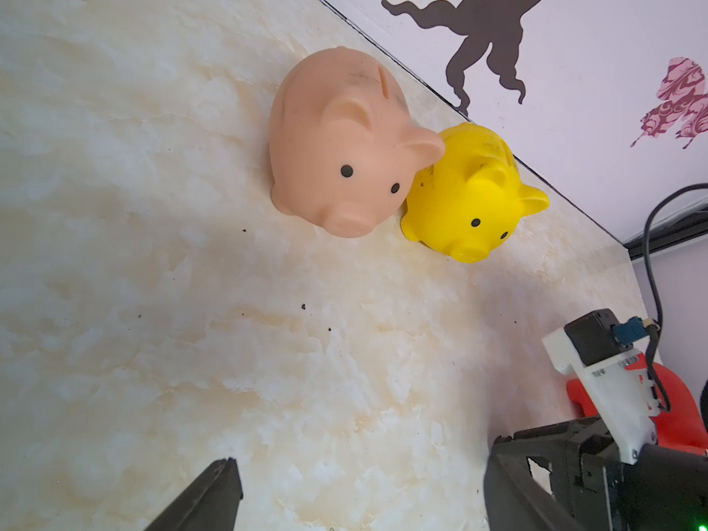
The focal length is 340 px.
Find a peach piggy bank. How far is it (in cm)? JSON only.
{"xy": [350, 151], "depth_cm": 19.6}
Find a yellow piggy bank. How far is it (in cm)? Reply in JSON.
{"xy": [467, 201], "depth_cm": 27.1}
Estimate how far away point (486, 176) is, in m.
0.26
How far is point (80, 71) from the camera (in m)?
0.21
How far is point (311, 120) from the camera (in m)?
0.19
